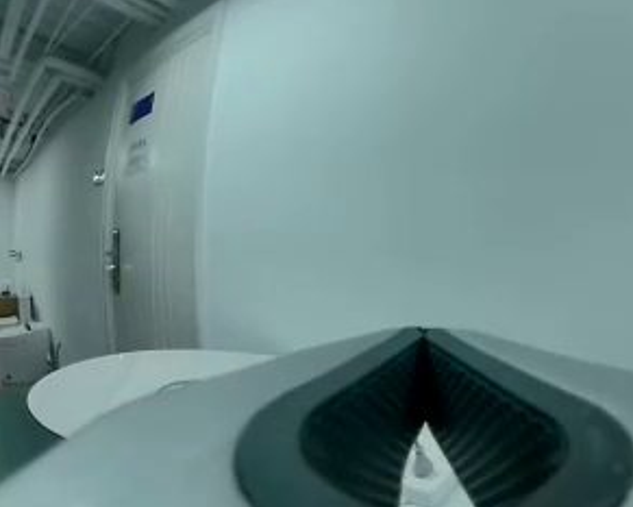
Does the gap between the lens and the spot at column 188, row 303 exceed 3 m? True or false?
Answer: False
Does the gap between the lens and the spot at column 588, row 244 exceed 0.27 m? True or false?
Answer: True
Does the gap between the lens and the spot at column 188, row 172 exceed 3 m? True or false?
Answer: False
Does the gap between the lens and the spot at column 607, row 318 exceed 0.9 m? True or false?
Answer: False
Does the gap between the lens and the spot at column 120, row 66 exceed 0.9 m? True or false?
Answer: True
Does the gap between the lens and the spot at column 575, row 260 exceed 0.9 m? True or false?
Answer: False
